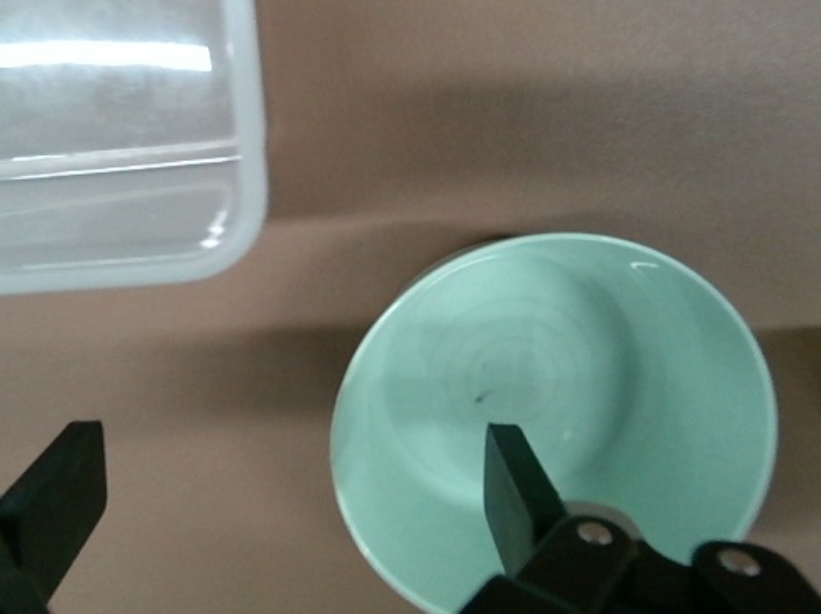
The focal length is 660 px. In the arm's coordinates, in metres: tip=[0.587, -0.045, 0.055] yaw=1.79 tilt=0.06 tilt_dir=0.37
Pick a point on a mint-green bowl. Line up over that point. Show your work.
Mint-green bowl: pixel (584, 339)
Where the gripper would land: (303, 373)
Gap right in the picture ≈ 0.094 m
Gap up in the picture ≈ 0.010 m
Picture right, in the arm's axes = (cos(yaw), sin(yaw)) = (cos(1.79), sin(1.79)) = (-0.217, 0.976)
Picture up, in the arm's axes = (-sin(yaw), cos(yaw)) = (-0.976, -0.217)
Move = gap right × picture right + gap up × picture up = 0.094 × (-0.217, 0.976) + 0.010 × (-0.976, -0.217) = (-0.030, 0.090) m
Goal = tip + move = (0.587, -0.045) + (-0.030, 0.090) = (0.557, 0.045) m
Distance to move = √((-0.030)² + 0.090²) = 0.095 m
Lined up before moving (within 0.02 m)? 0.095 ≥ 0.02, so no
